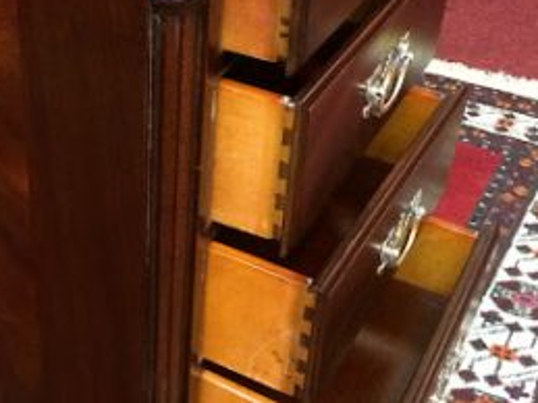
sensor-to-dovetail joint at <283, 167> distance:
1.3 m
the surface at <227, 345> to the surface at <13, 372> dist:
0.2 m
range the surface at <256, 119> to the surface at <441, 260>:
0.6 m
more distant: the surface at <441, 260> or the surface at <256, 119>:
the surface at <441, 260>
